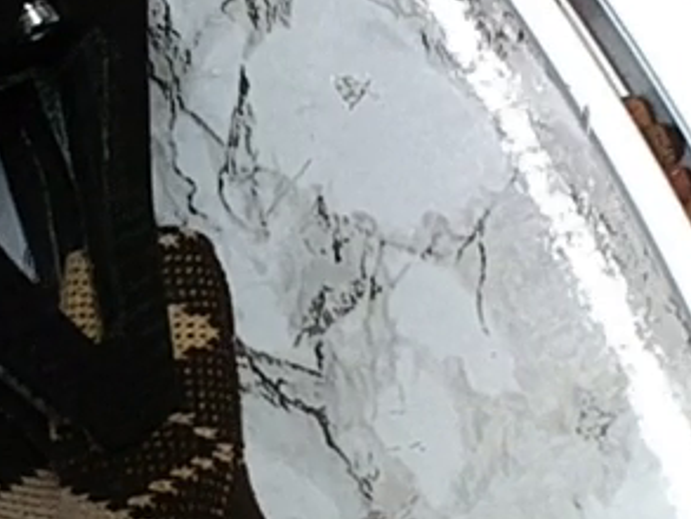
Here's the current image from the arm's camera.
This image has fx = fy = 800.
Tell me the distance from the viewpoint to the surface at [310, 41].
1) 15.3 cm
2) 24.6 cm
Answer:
1)
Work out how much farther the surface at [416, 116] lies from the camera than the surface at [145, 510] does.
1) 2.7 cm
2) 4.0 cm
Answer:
2)
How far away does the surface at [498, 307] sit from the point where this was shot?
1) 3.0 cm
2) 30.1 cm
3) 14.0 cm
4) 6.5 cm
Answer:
3)
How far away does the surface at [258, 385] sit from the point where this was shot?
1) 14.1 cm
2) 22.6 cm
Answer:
1)
